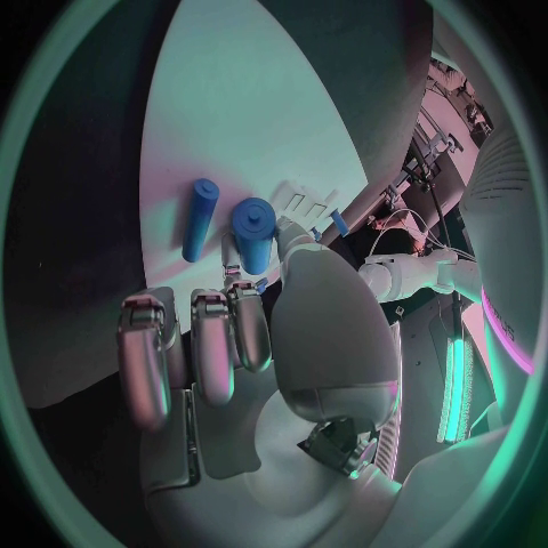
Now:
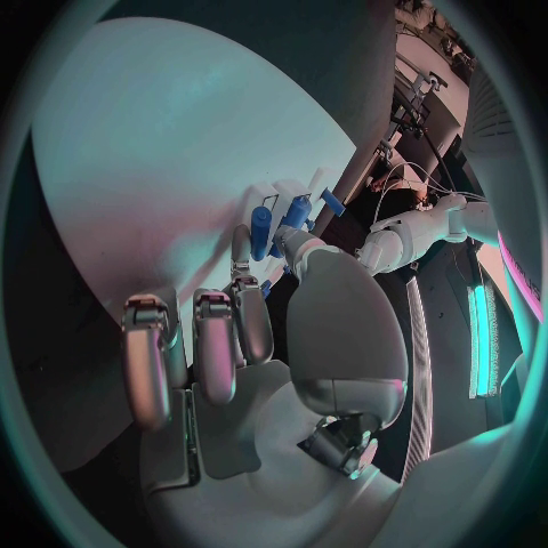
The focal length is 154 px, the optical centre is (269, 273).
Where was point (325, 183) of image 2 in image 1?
[337, 204]
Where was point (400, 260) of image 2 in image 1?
[387, 295]
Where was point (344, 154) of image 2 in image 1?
[357, 185]
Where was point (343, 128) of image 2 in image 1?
[361, 162]
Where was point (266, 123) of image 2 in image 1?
[311, 137]
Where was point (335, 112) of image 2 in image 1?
[358, 147]
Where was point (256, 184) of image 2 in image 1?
[289, 180]
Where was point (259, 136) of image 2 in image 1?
[304, 144]
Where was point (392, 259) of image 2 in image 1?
[380, 292]
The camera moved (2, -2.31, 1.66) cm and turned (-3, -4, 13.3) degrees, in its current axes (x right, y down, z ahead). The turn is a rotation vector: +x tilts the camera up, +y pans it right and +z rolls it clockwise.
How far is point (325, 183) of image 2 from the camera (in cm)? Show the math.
Same point in image 1: (337, 204)
Lens distortion: too large to triangulate
Depth ≈ 21.4 cm
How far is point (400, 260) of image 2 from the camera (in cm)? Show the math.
Same point in image 1: (387, 295)
Lens distortion: too large to triangulate
Depth ≈ 30.5 cm
